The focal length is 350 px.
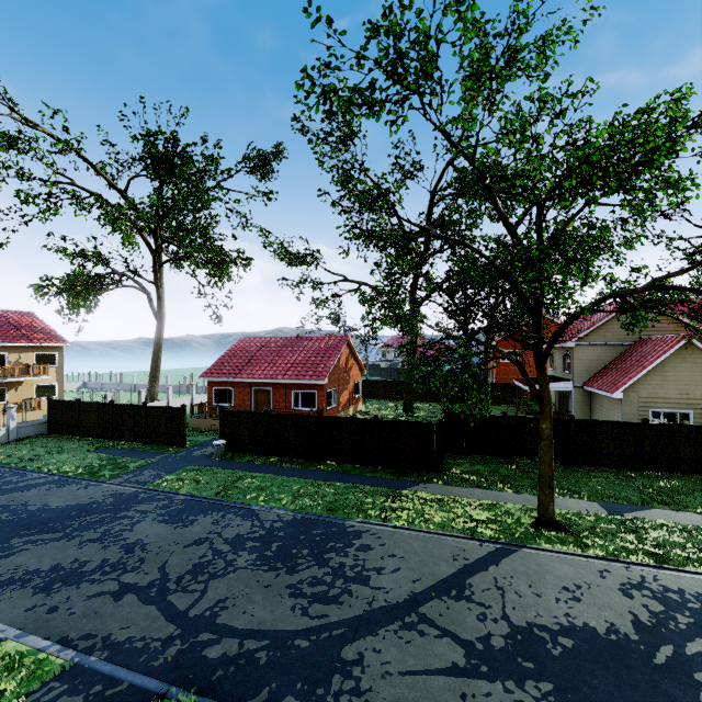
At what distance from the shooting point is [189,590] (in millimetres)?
8750

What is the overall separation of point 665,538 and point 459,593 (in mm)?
7549

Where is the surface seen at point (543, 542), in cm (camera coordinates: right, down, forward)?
(592, 589, 1080)

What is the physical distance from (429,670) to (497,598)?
9.25 ft

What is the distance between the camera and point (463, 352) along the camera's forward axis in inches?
417

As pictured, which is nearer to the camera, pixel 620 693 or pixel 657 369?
pixel 620 693

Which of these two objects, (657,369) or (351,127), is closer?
(657,369)

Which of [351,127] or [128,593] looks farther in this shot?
[351,127]

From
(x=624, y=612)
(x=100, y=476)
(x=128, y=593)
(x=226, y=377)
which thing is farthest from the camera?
(x=226, y=377)

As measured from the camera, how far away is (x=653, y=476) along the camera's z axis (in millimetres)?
16016

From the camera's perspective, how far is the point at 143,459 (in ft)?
62.4

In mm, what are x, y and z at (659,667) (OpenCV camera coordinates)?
(5824, 5969, 6621)

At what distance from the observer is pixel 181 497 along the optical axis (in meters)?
14.4

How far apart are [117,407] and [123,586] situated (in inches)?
654

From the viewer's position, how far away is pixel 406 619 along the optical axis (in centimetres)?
782

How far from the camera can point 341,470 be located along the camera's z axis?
17234mm

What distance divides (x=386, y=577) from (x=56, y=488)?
14986mm

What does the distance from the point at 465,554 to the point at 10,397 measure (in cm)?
3895

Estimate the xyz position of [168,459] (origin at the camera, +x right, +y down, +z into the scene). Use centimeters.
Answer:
(-989, 585, 1902)

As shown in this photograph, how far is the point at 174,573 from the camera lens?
9.44 m

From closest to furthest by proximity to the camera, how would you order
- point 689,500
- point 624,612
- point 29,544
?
point 624,612
point 29,544
point 689,500

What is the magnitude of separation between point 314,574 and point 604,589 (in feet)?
24.2

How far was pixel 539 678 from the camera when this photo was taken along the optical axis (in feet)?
21.0
